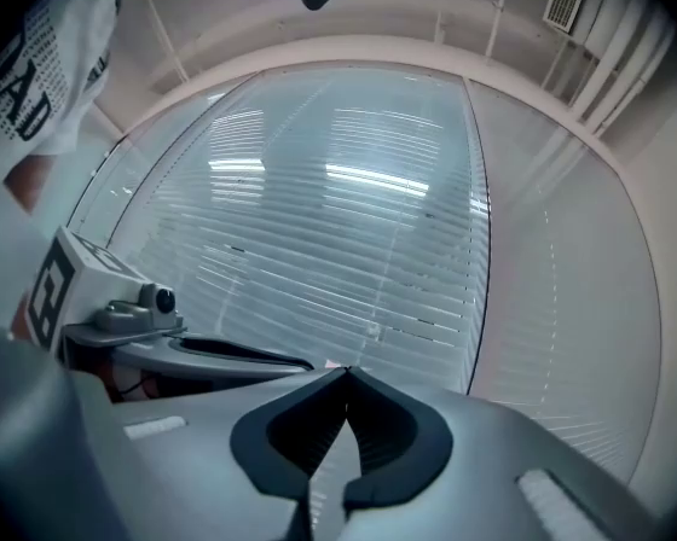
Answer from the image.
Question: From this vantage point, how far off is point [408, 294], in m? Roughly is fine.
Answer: 0.27 meters

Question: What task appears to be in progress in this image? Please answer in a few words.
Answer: Unclear; possibly handling window blinds

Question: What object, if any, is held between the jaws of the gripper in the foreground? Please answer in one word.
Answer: Nothing

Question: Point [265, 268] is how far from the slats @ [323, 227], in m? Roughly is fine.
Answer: 0.13 meters

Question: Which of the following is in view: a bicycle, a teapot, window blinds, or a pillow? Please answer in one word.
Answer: Blinds

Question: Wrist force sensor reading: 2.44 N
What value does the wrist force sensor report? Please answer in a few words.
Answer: 2.44 N

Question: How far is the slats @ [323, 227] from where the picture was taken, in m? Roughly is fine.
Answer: 0.33 meters

